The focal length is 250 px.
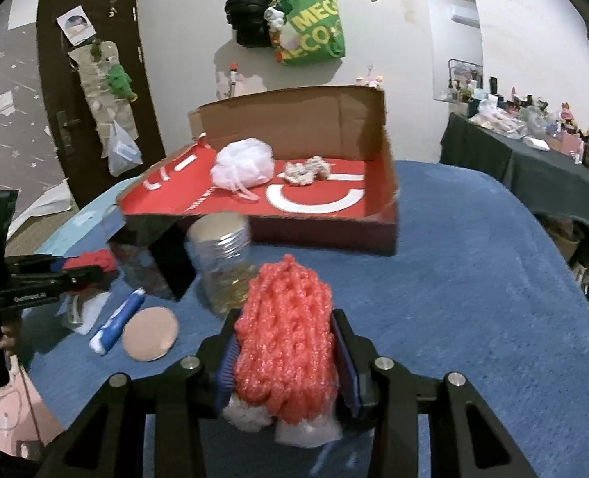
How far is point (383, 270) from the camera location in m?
0.22

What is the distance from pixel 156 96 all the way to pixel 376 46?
4.654 ft

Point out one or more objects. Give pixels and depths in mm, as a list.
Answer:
- red knitted toy [285, 337]: 89 mm

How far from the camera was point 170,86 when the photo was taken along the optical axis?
1.29m

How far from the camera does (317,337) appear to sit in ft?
0.30

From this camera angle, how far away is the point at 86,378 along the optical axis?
0.443ft

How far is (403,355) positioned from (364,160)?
1.185 ft

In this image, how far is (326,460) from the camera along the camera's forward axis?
0.10m

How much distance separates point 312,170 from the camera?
0.38 meters

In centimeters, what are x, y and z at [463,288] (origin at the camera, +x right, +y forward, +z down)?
(15.0, 18.3, 4.2)

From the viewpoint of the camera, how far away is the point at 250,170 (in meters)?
0.35

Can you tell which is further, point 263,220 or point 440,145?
point 440,145

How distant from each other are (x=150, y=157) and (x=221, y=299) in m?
1.72

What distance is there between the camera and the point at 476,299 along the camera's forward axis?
0.561ft

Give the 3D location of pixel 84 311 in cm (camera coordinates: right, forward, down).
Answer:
(-23.3, 19.8, 7.7)

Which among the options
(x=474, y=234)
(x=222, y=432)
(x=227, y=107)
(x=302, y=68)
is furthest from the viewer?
(x=302, y=68)

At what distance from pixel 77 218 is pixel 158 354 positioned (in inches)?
21.57

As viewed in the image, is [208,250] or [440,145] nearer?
[208,250]
